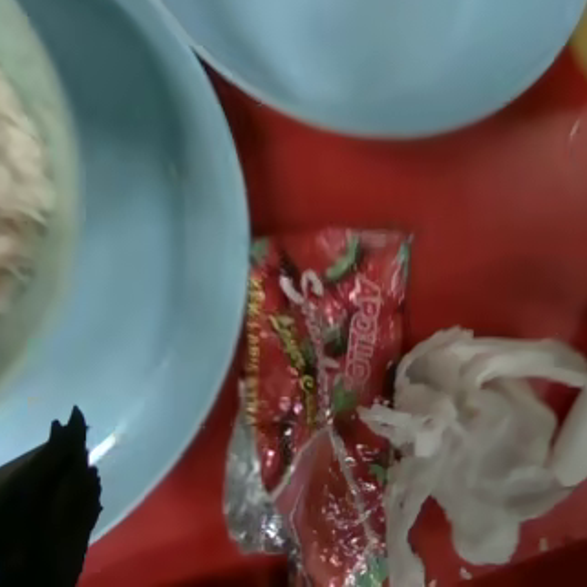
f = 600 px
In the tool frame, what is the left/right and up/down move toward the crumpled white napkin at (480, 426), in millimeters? Right by 35 millimeters, down by 66 millimeters.
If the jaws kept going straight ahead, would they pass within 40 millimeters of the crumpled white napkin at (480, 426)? No.
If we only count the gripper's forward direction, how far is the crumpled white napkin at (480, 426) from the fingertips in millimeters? About 84 millimeters.
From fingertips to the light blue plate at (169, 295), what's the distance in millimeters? About 98 millimeters.
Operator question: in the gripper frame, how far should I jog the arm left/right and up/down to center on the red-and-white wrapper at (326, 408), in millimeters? Left by 16 millimeters, down by 49 millimeters.
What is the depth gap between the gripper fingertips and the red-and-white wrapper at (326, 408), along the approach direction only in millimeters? About 73 millimeters.
